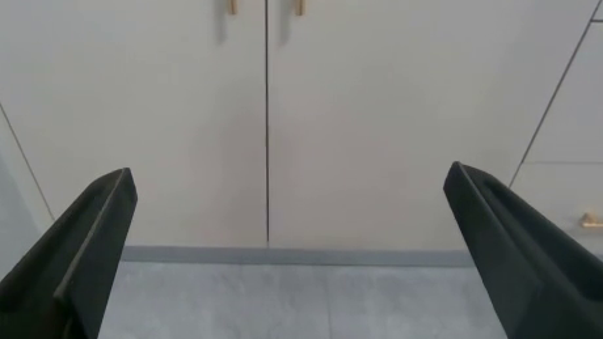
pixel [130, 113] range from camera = 617 mm
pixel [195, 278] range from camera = 896 mm
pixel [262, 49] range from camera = 572 mm
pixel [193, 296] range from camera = 864 mm
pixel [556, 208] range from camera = 802 mm
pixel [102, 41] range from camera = 545 mm
